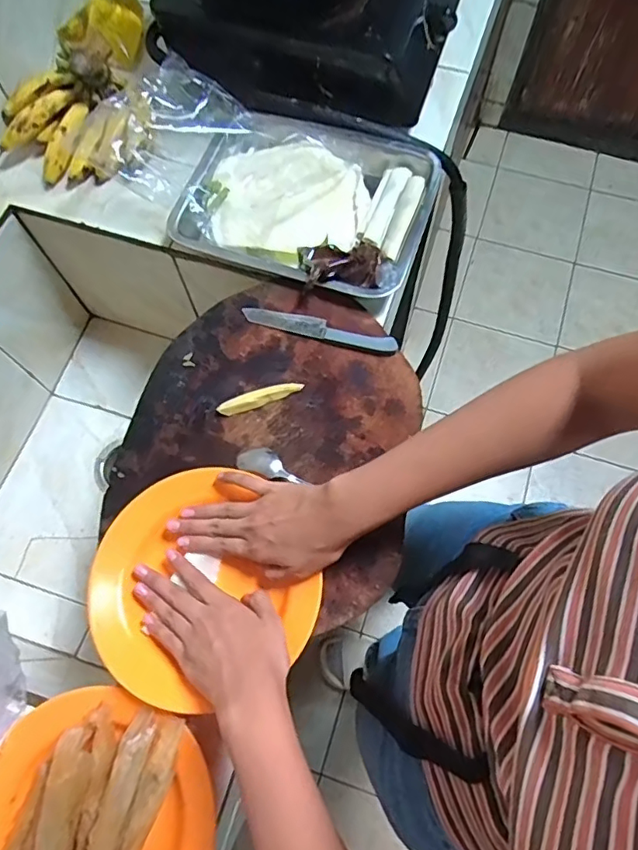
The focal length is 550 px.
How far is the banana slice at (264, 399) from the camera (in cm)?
59.9
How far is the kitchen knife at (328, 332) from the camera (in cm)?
63.0
